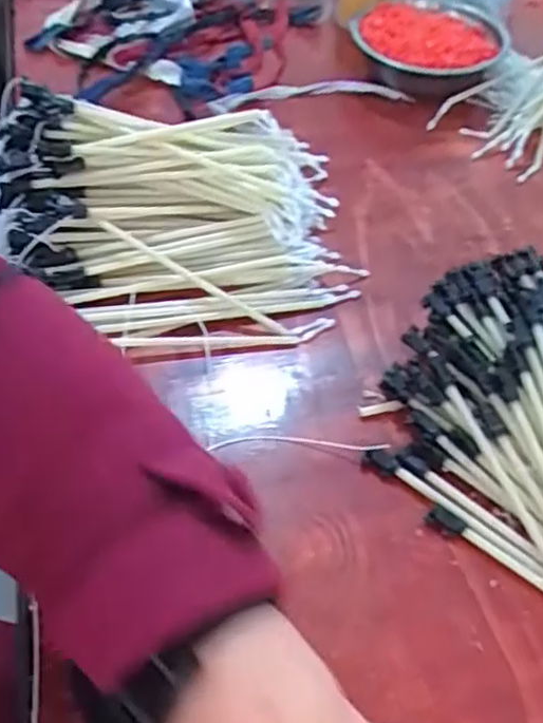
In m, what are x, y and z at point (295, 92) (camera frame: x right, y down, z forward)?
(0.026, -0.284, 0.725)

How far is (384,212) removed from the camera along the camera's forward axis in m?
0.597

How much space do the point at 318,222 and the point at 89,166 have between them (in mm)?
186

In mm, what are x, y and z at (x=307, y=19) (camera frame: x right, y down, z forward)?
(44, -406, 820)

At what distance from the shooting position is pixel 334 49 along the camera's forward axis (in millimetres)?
790

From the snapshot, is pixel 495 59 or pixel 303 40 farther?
pixel 303 40

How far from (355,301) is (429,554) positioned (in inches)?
8.40

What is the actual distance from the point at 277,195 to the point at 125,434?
0.332 metres

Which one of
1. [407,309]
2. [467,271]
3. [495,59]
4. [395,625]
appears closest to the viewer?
[395,625]

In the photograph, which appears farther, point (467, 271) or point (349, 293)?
point (349, 293)

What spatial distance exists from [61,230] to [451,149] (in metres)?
0.380

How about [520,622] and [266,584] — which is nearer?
[266,584]

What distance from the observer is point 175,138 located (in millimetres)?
526

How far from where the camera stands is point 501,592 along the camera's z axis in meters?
0.373

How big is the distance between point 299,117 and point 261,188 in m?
0.199

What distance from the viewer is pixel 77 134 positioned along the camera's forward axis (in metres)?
0.505

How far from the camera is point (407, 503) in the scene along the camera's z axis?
1.343ft

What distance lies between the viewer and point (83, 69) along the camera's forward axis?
734mm

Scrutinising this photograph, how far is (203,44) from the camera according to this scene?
0.761 metres

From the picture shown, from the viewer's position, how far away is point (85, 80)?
74.0cm

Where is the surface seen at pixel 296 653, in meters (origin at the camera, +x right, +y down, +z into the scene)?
(0.009, 0.102, 0.228)

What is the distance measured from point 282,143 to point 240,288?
0.534ft

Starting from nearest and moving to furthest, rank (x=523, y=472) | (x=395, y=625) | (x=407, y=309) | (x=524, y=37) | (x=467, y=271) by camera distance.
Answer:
(x=395, y=625) → (x=523, y=472) → (x=467, y=271) → (x=407, y=309) → (x=524, y=37)
